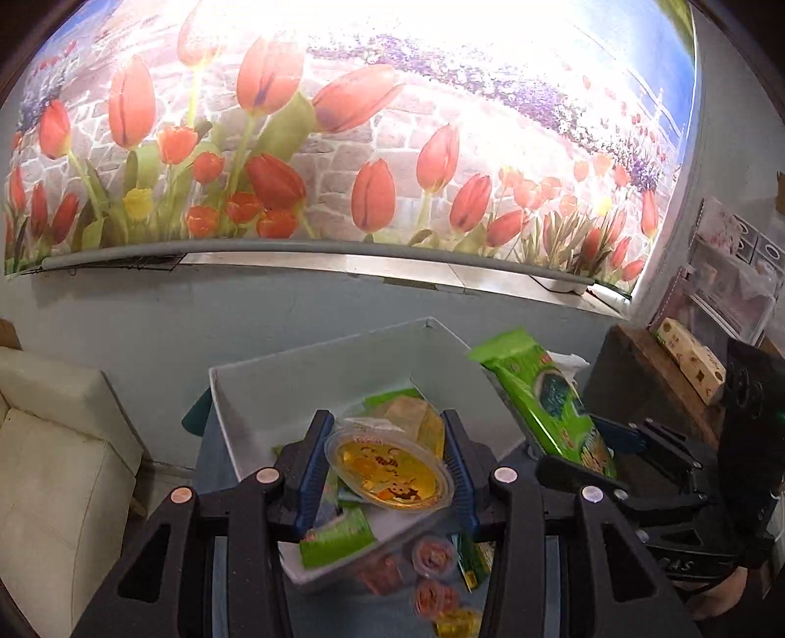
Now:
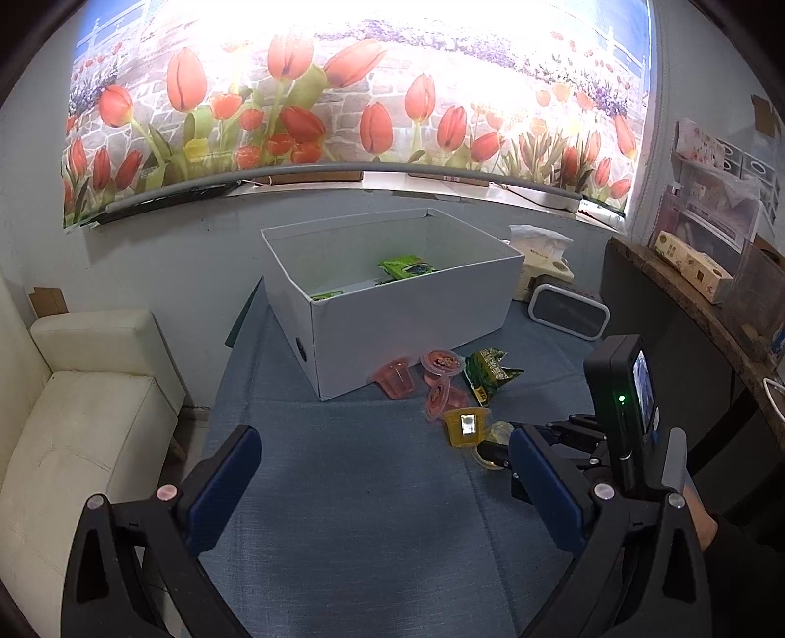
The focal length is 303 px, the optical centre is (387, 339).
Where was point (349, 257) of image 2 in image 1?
[325, 387]
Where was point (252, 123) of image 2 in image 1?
[209, 174]
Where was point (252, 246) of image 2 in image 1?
[208, 326]
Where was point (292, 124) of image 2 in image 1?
[261, 181]
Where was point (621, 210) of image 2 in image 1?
[629, 292]
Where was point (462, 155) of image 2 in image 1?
[476, 238]
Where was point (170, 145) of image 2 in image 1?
[109, 193]
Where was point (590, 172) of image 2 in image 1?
[607, 254]
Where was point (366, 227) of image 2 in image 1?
[349, 352]
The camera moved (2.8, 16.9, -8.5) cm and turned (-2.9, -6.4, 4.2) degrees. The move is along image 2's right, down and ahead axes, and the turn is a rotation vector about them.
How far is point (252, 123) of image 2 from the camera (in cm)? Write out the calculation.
Match in image 1: (209, 174)
Lens distortion: too large to triangulate
Estimated depth ≈ 38.9 cm
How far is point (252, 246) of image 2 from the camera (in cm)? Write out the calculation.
Match in image 1: (208, 326)
Lens distortion: too large to triangulate
Estimated depth ≈ 57.0 cm
